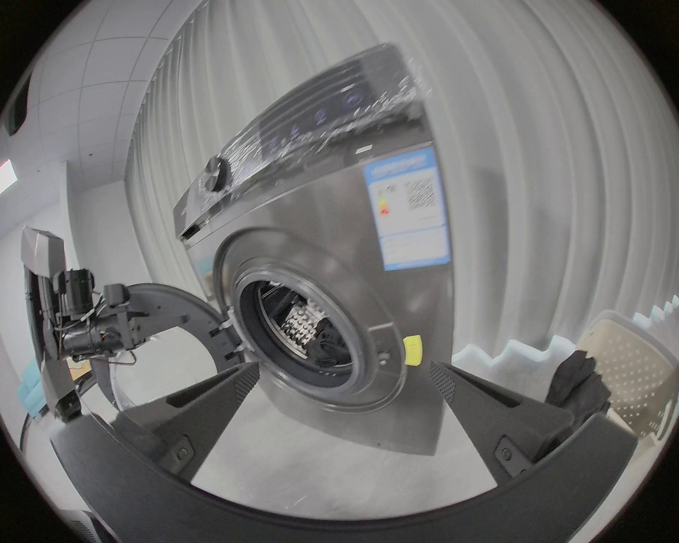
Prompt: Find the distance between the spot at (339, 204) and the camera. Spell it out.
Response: One hundred ninety-two millimetres

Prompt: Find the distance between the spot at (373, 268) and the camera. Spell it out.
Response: Two hundred seven millimetres

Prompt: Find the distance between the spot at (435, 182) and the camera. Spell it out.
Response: One hundred forty-six millimetres

